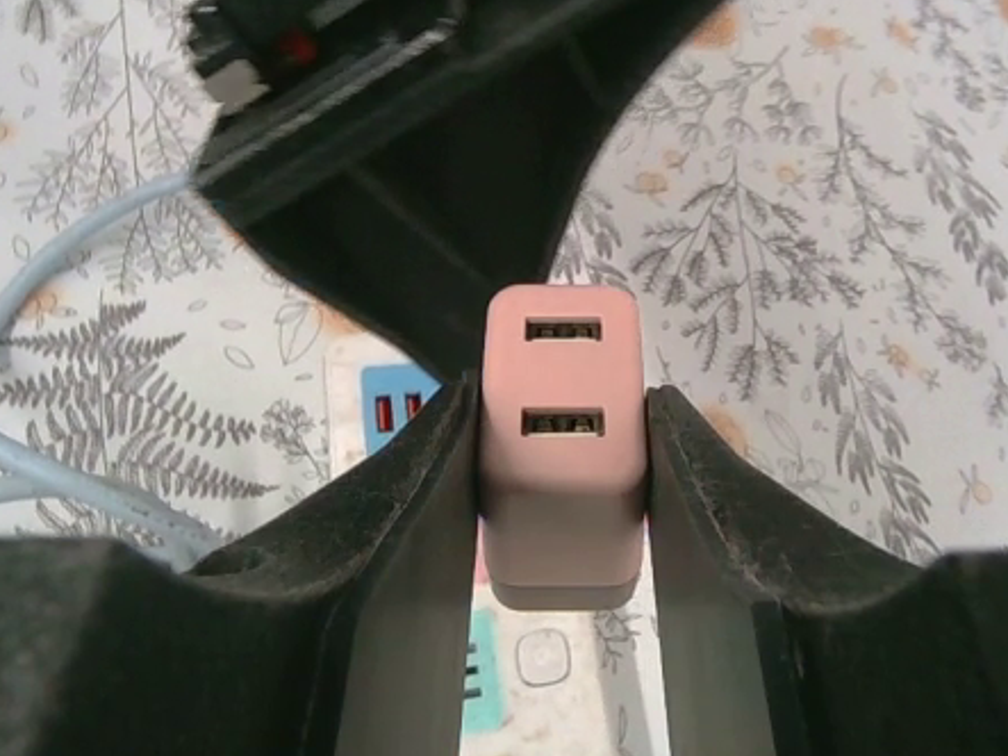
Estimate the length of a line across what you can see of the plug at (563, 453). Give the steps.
True size ≈ 5.4 cm
Edges: (563, 285), (563, 609)
Size in the image = 609 − 285 = 324 px
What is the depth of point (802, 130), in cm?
43.4
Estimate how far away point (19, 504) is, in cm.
29.3
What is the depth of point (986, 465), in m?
0.372
